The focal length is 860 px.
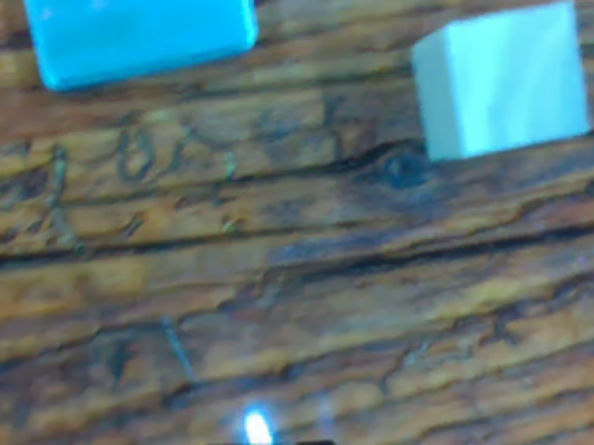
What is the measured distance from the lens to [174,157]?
43.6 centimetres

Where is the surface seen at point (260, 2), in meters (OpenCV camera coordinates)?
(-0.018, -0.111, 0.438)

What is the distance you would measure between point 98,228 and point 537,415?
0.822 feet

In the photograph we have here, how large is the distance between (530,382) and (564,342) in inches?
1.10

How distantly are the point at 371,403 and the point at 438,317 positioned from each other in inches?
2.25

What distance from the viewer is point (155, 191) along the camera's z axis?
436 mm

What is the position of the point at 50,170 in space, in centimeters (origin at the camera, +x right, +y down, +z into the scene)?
(-12.3, -2.6, 43.0)

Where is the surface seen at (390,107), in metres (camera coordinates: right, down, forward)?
(0.048, -0.059, 0.447)

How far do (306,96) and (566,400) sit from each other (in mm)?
212

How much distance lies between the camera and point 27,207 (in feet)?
1.408

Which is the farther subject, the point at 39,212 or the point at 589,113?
the point at 589,113

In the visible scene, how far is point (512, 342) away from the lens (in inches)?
18.05

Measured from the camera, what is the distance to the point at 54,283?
432mm

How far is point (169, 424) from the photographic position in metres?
0.440

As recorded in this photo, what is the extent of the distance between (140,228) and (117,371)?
0.074m

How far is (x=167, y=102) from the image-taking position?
1.428ft

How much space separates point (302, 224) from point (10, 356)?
0.531 feet

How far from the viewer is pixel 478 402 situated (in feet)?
1.502

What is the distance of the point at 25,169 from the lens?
428 millimetres
